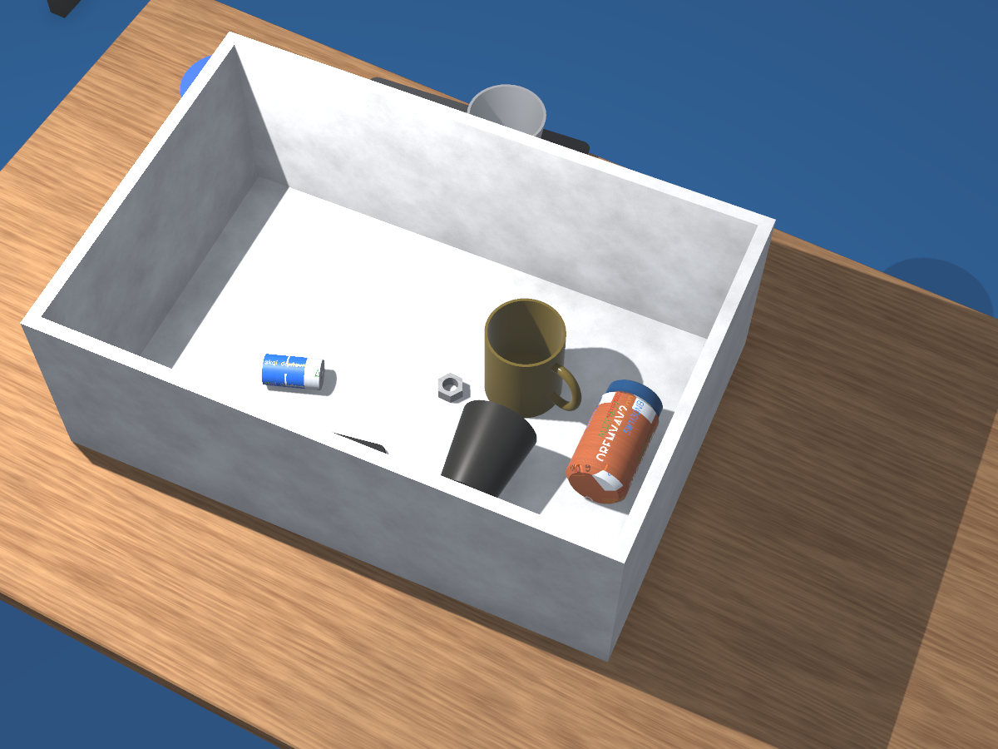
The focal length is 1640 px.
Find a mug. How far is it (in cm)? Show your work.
Pixel: (527, 344)
Endpoints: (518, 298), (536, 415)
Apparent size = sqrt((536 - 518)^2 + (415 - 298)^2) = 118 px
Real size: about 12.4 cm
Depth = focal length * real size / apparent size = 1640 * 12.4 / 118 = 172.3 cm
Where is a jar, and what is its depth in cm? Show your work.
Pixel: (615, 442)
Endpoints: (588, 498), (642, 384)
Apparent size = sqrt((642 - 588)^2 + (498 - 384)^2) = 126 px
Real size: about 12.8 cm
Depth = focal length * real size / apparent size = 1640 * 12.8 / 126 = 166.6 cm
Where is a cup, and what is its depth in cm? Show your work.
Pixel: (488, 447)
Endpoints: (455, 433), (523, 460)
Apparent size = sqrt((523 - 455)^2 + (460 - 433)^2) = 73 px
Real size: about 7.3 cm
Depth = focal length * real size / apparent size = 1640 * 7.3 / 73 = 164.0 cm
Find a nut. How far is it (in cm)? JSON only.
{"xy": [447, 381], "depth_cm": 173.5}
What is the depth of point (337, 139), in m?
1.763
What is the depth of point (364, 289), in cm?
180.5
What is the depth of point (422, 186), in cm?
176.7
